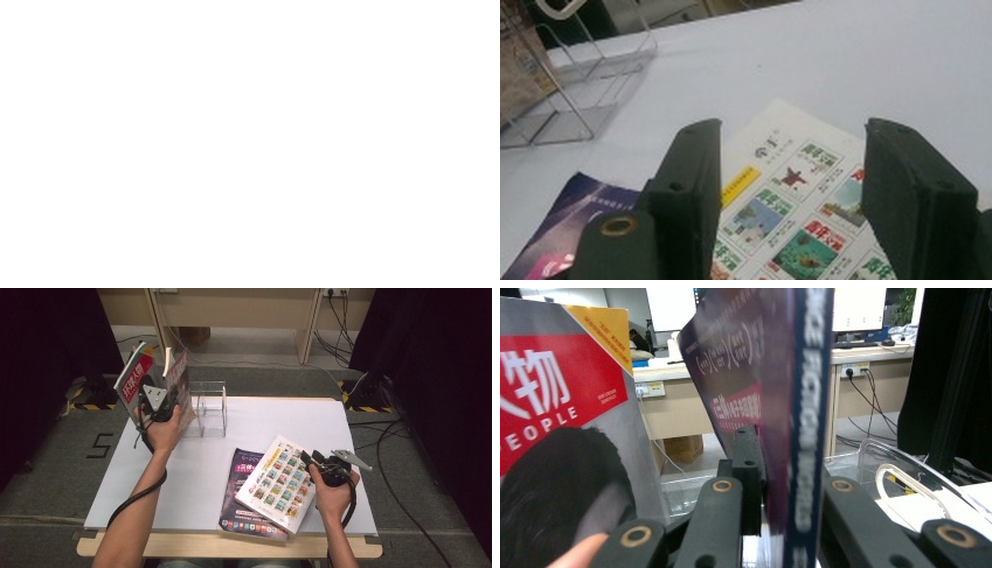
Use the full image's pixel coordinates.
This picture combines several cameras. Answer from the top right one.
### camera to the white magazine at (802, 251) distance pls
Around 19.4cm

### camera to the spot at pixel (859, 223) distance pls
Around 19.5cm

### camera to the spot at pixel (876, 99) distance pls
Around 28.8cm

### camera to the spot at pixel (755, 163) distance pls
Around 23.9cm

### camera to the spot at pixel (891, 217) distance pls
Around 8.7cm

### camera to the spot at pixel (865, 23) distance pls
Around 36.4cm

